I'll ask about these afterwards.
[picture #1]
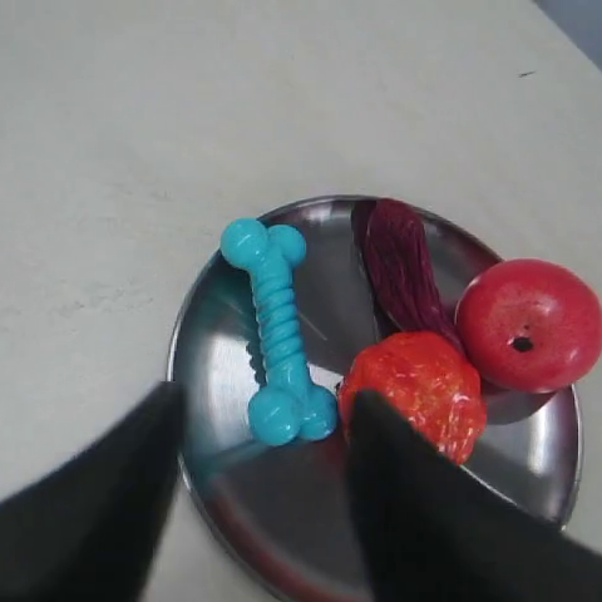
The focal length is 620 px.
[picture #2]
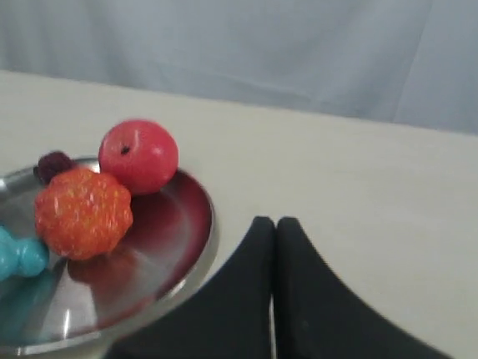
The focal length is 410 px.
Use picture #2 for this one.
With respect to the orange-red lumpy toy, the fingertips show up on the right side of the frame.
